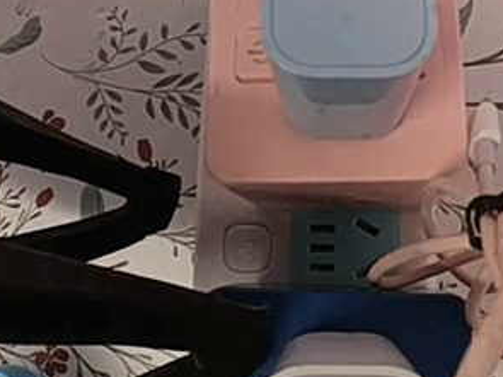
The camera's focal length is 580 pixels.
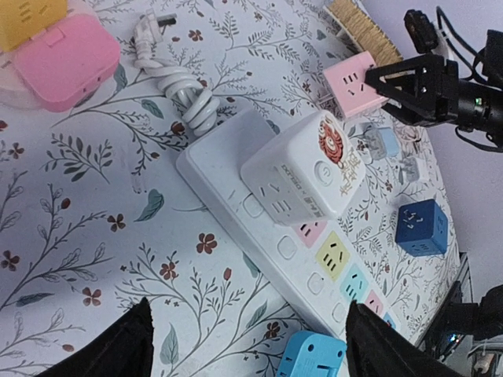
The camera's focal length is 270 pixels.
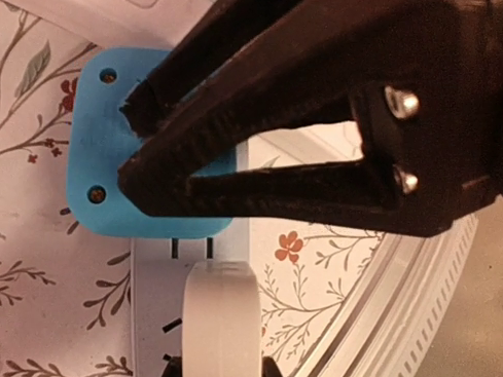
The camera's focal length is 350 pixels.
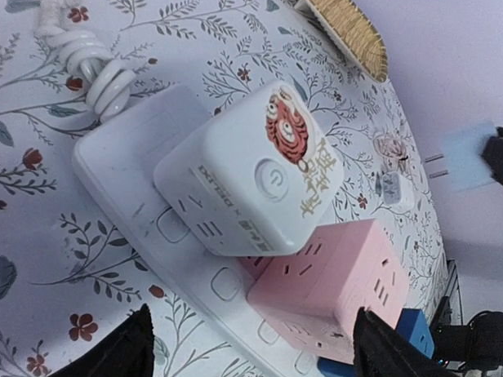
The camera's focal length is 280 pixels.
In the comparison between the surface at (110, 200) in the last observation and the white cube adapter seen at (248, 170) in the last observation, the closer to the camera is the white cube adapter seen at (248, 170) in the last observation.
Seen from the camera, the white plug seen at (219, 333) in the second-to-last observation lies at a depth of 66mm.
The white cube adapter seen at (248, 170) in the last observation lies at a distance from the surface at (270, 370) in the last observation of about 128mm.
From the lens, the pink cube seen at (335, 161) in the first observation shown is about 125mm away.
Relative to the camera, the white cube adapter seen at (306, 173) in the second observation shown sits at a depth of 145mm.
